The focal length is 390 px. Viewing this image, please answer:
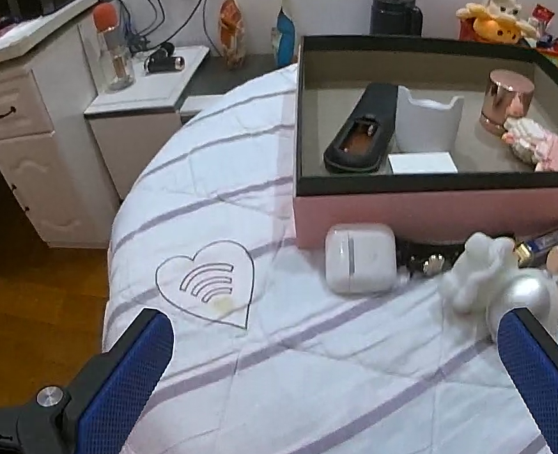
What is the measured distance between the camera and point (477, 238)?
0.640 ft

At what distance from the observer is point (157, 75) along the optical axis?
1.081 m

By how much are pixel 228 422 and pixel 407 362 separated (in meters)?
0.100

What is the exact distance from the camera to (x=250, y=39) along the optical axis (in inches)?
46.84

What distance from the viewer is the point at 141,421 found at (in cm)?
19.4

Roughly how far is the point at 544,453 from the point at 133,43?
56.33 inches

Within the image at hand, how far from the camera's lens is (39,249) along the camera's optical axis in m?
1.263

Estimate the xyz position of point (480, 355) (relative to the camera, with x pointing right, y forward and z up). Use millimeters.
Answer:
(110, 192, -74)

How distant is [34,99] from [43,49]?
125 millimetres

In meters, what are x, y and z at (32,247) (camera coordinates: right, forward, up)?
(-0.932, 1.272, -0.091)

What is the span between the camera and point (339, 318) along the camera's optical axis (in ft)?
0.719

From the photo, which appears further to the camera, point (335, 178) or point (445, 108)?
point (445, 108)

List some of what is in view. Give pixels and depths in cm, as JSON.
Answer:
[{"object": "white purple-striped quilt", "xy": [342, 392], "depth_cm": 18.9}, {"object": "pink black-rimmed box", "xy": [470, 215], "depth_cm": 23.3}]

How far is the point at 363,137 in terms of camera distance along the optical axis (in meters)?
0.316

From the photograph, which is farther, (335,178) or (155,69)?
(155,69)

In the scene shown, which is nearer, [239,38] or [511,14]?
[511,14]

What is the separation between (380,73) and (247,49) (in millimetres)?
948

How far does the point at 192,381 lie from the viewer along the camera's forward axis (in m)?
0.200
